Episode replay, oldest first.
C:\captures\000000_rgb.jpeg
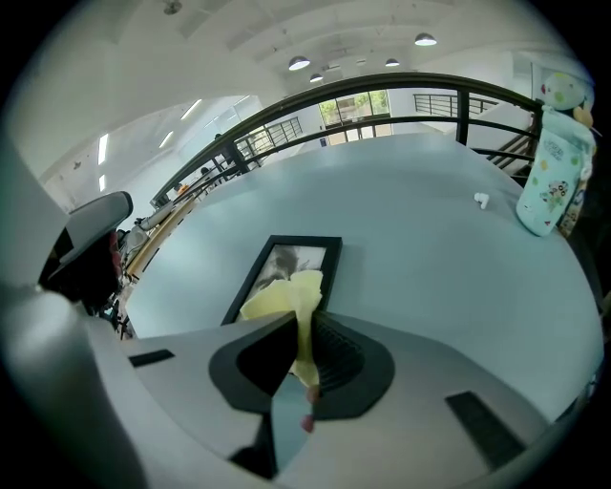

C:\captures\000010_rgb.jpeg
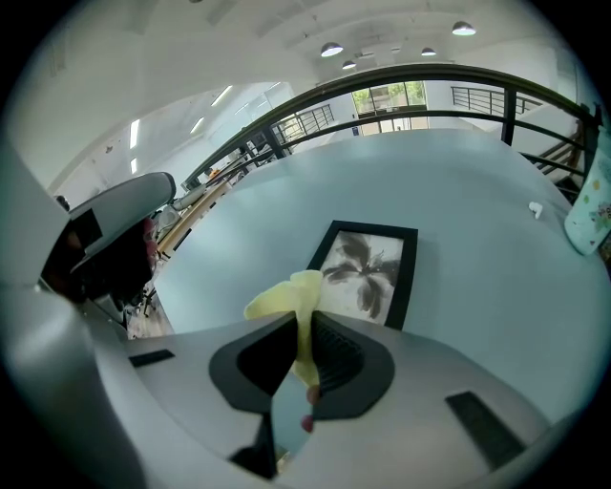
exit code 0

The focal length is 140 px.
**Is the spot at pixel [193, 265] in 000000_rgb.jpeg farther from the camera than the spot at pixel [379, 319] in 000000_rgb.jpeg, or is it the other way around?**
spot at pixel [193, 265] in 000000_rgb.jpeg

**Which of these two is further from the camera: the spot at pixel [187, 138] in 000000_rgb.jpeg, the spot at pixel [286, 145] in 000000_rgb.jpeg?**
spot at pixel [187, 138] in 000000_rgb.jpeg

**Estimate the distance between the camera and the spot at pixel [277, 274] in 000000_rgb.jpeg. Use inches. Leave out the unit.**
7.0

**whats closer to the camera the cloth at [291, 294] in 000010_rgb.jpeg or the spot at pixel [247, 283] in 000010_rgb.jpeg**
cloth at [291, 294] in 000010_rgb.jpeg

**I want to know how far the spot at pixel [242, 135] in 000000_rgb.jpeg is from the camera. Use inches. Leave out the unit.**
29.8

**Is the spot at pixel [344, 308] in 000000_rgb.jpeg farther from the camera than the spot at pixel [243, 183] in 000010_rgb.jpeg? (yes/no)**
No.

